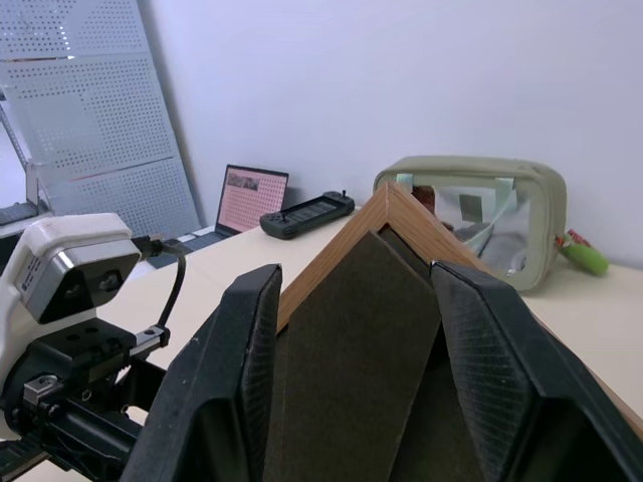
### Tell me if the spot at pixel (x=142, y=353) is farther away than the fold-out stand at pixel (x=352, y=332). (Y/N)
Y

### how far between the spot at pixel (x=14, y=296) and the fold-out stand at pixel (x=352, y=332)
Approx. 14.5 centimetres

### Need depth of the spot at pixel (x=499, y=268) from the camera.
Approx. 55.9 centimetres

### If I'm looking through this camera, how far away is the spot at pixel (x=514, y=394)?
Approx. 6.2 centimetres

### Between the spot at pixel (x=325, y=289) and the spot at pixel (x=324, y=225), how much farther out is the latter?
Approx. 70.9 centimetres

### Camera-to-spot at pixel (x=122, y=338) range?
Approx. 19.1 centimetres

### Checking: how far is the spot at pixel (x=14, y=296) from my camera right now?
Approx. 16.7 centimetres

